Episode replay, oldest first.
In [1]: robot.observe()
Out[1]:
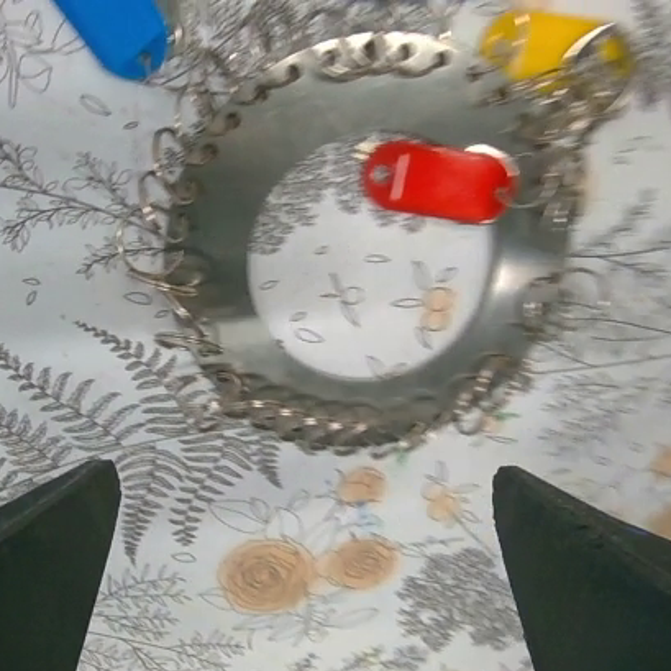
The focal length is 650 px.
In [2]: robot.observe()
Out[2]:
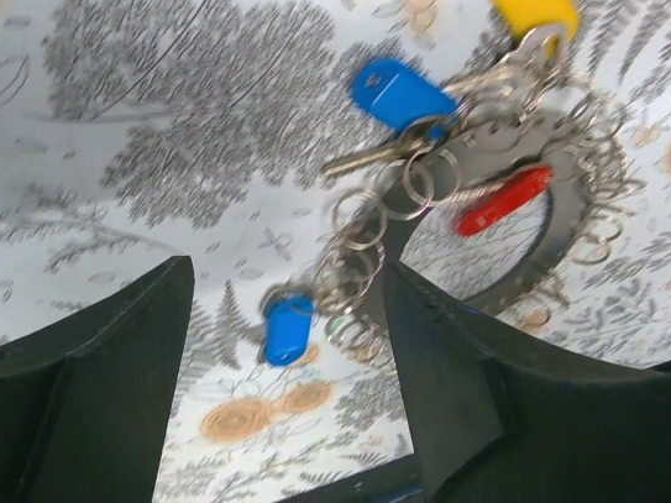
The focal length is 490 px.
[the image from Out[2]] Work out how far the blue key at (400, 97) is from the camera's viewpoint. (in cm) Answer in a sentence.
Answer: The camera is 17.3 centimetres from the blue key at (400, 97).
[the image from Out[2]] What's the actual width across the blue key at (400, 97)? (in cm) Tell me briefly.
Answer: Close to 2.1 centimetres.
